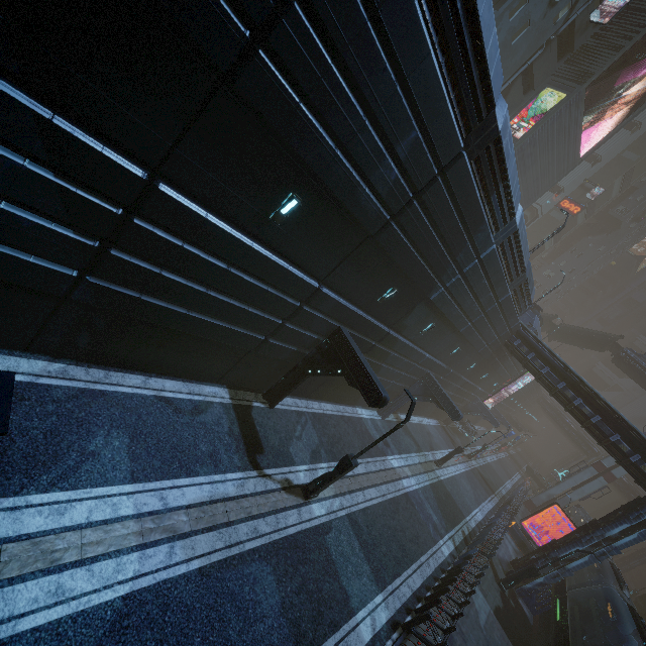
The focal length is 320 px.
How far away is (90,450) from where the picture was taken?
7957mm

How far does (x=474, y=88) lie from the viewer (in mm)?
8781

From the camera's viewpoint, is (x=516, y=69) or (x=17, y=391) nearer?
(x=17, y=391)

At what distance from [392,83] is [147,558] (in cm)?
1203

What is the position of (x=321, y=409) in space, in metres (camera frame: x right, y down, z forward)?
(-0.09, 4.86, 18.17)

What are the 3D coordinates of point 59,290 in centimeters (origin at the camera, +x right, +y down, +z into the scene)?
(-599, -74, 733)

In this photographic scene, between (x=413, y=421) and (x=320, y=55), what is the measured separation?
28560mm

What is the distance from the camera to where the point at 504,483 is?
40.1m

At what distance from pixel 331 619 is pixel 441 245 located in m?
13.0

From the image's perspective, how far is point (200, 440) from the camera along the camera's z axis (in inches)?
417

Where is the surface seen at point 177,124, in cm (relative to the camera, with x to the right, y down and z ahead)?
(-281, -382, 622)

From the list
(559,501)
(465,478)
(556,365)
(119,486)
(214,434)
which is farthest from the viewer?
(559,501)

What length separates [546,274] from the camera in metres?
65.7

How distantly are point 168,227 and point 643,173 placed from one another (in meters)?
73.6

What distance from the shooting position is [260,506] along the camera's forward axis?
34.8 feet

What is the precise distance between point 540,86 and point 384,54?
29482 millimetres

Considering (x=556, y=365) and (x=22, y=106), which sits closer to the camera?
(x=22, y=106)

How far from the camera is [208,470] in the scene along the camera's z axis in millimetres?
10047

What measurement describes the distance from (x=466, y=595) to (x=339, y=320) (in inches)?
544

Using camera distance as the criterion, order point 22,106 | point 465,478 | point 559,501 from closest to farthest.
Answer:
point 22,106
point 465,478
point 559,501

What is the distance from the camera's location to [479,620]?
15.6 metres

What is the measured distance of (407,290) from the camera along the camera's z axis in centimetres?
1417

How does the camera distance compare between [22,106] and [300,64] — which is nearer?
[22,106]
